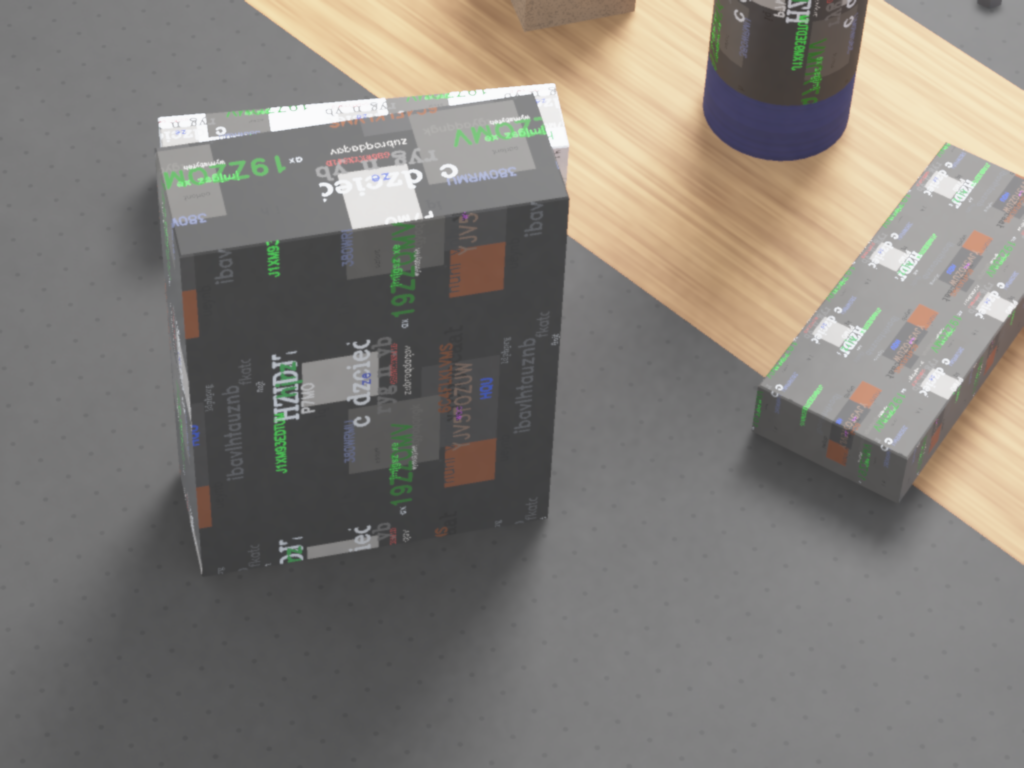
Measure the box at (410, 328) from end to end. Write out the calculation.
Physical size ≈ 17.0 cm
Edges: (171, 363), (561, 306)
Apparent size = √((561 - 171)² + (363 - 306)²) = 394 px
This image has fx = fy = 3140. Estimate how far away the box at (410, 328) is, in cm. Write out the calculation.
Distance = focal length × physical size / apparent size = 3140 × 17.0 / 394 = 135.5 cm
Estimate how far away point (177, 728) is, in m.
1.367
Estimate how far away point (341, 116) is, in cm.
155.6
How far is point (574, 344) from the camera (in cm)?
151.6
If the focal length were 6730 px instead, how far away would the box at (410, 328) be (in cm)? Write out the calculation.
Distance = focal length × physical size / apparent size = 6730 × 17.0 / 394 = 290.4 cm
